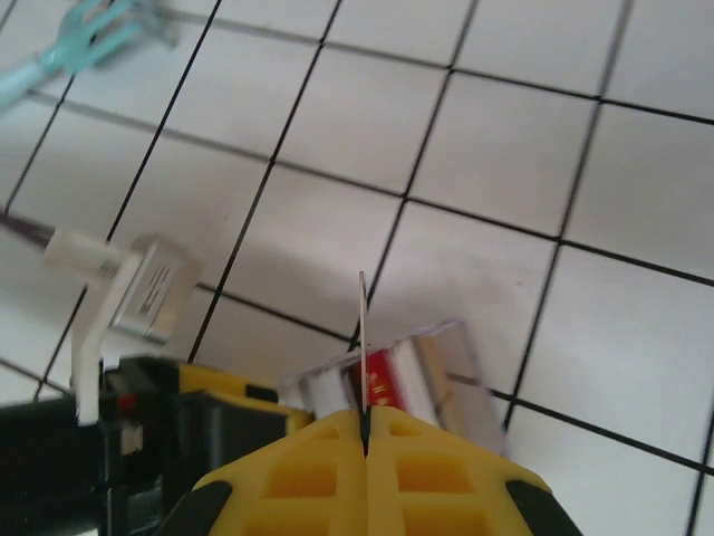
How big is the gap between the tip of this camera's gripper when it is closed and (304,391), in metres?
0.130

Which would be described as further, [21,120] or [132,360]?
[21,120]

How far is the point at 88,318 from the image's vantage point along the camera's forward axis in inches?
6.82

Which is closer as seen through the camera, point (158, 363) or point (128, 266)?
point (128, 266)

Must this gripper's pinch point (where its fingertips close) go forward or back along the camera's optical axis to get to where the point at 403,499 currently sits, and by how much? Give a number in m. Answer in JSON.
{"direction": "back", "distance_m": 0.034}

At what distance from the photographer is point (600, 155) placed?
0.906 ft

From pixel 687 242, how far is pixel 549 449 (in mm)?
146

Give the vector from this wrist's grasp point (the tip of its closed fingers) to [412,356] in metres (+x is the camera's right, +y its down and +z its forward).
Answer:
(0.024, 0.004, 0.111)

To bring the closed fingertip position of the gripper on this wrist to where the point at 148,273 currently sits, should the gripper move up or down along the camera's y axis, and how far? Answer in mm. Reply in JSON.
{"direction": "up", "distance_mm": 34}

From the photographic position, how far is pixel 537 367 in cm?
25.5

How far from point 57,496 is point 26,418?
0.105 feet

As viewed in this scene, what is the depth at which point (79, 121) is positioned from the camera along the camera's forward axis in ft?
1.159

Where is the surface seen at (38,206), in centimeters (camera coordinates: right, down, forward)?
(-24.9, -5.2, 34.2)

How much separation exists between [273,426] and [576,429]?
0.169m

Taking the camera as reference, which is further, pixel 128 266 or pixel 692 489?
pixel 692 489

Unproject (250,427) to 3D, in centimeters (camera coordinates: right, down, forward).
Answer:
(-4.4, 6.5, 18.4)

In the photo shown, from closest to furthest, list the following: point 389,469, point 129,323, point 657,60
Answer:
1. point 389,469
2. point 129,323
3. point 657,60

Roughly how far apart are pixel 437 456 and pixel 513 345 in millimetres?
206

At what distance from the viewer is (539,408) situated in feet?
0.821

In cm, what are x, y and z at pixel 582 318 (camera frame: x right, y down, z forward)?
(13.3, 2.7, 25.7)

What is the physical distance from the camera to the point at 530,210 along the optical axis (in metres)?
0.276

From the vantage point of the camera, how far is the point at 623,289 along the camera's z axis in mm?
257

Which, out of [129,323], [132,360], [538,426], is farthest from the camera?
[538,426]

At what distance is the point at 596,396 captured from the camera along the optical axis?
247 millimetres

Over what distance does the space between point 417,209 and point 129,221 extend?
0.211 m

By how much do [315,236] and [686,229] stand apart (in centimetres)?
22.6

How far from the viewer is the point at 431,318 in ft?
0.892
